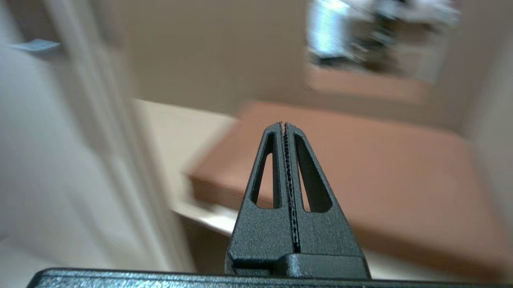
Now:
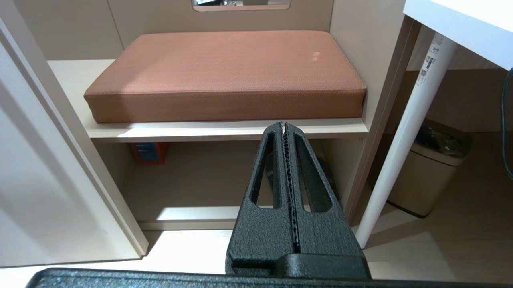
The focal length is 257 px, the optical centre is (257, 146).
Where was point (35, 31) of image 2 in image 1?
[169, 80]
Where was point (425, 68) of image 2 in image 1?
out of view
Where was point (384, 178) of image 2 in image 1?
out of view
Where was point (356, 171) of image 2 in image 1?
out of view
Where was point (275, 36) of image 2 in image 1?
[394, 133]
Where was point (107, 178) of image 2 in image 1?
[183, 256]
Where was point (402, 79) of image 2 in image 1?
out of view
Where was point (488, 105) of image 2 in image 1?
out of view
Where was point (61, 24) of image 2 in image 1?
[188, 78]
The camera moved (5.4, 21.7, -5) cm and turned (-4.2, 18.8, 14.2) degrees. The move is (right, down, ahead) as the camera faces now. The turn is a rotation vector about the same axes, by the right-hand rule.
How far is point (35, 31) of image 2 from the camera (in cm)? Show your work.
Match in image 1: (169, 80)
Lens distortion: too large to triangulate
Depth ≈ 92.7 cm
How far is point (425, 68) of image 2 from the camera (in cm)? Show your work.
Match in image 1: out of view, so can't triangulate
Depth ≈ 44.0 cm
